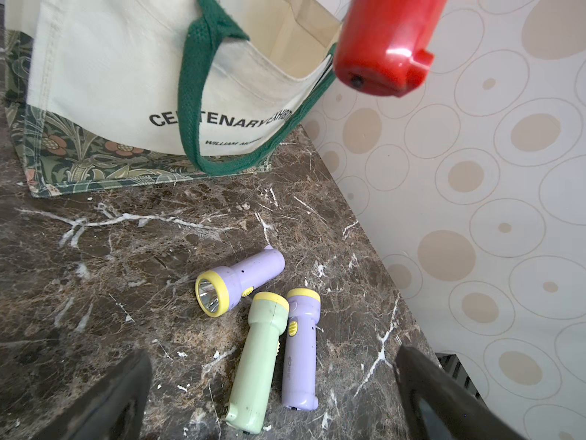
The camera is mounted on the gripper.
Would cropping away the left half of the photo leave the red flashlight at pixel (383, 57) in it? yes
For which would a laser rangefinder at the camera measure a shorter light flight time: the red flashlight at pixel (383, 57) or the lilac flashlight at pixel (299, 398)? the red flashlight
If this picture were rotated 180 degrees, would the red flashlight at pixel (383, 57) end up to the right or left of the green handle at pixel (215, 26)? left
